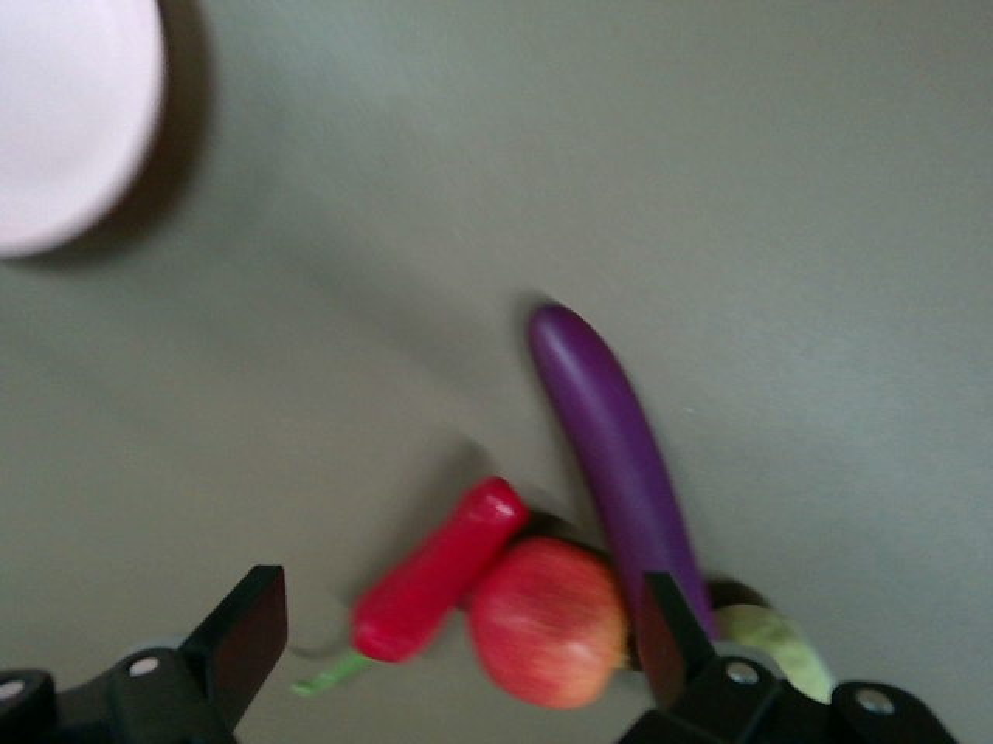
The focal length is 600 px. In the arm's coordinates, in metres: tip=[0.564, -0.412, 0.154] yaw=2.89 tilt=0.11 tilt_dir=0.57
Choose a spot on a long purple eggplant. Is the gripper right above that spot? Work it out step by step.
Long purple eggplant: at (595, 402)
Spot straight below the gripper: (503, 446)
Offset right in the image ≈ 0.044 m
Offset up in the image ≈ 0.033 m
Image right, in the arm's axes = (cos(yaw), sin(yaw)) = (cos(2.89), sin(2.89)) = (-0.969, 0.249)
Image up, in the arm's axes = (-sin(yaw), cos(yaw)) = (-0.249, -0.969)
Move = offset right * image right + offset up * image up = 0.044 * (-0.969, 0.249) + 0.033 * (-0.249, -0.969) = (-0.051, -0.021) m
Target = tip + move = (0.564, -0.412) + (-0.051, -0.021) = (0.513, -0.433) m
Distance to move = sqrt((-0.051)^2 + (-0.021)^2) = 0.055 m
Lined up (within 0.02 m)? 0.055 >= 0.02, so no
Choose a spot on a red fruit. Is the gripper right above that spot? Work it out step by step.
Red fruit: at (546, 613)
Spot straight below the gripper: (503, 446)
Offset right in the image ≈ 0.022 m
Offset up in the image ≈ -0.059 m
Image right, in the arm's axes = (cos(yaw), sin(yaw)) = (cos(2.89), sin(2.89)) = (-0.969, 0.249)
Image up, in the arm's axes = (-sin(yaw), cos(yaw)) = (-0.249, -0.969)
Move = offset right * image right + offset up * image up = 0.022 * (-0.969, 0.249) + (-0.059) * (-0.249, -0.969) = (-0.007, 0.063) m
Target = tip + move = (0.564, -0.412) + (-0.007, 0.063) = (0.557, -0.349) m
Distance to move = sqrt((-0.007)^2 + 0.063^2) = 0.063 m
Lined up (within 0.02 m)? 0.063 >= 0.02, so no
